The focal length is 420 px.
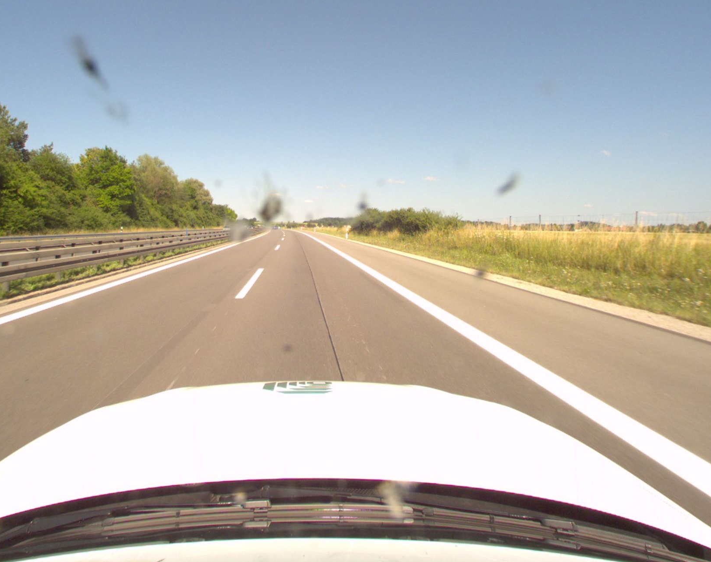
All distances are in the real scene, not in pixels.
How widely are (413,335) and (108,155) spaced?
207 feet

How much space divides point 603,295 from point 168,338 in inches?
354

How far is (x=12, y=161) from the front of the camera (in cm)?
3651

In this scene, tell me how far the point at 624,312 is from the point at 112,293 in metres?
10.0

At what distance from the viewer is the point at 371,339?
5.79 metres

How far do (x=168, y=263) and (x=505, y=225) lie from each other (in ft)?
50.9

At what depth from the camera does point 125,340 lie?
533 cm

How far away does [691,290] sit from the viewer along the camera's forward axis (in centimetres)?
996

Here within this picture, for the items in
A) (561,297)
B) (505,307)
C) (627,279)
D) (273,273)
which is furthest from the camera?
(273,273)

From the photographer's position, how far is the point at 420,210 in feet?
120

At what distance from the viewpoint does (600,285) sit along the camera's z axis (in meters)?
11.8

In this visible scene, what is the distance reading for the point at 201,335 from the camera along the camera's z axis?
5754 millimetres

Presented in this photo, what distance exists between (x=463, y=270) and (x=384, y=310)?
7.54m

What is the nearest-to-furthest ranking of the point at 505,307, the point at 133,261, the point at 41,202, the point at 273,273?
the point at 505,307
the point at 273,273
the point at 133,261
the point at 41,202

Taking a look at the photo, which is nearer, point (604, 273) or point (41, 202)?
point (604, 273)

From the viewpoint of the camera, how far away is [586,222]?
644 inches

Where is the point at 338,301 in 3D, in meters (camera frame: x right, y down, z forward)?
(-0.38, 0.39, 8.44)

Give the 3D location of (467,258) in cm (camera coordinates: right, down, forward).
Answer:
(487, -107, 2004)

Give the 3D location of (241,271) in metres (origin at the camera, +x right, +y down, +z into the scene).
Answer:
(-3.84, -0.30, 13.72)

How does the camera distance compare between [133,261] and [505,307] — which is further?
[133,261]

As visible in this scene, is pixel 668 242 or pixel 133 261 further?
pixel 133 261

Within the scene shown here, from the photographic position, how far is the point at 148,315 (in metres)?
6.88

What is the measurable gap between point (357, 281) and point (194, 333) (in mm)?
6178
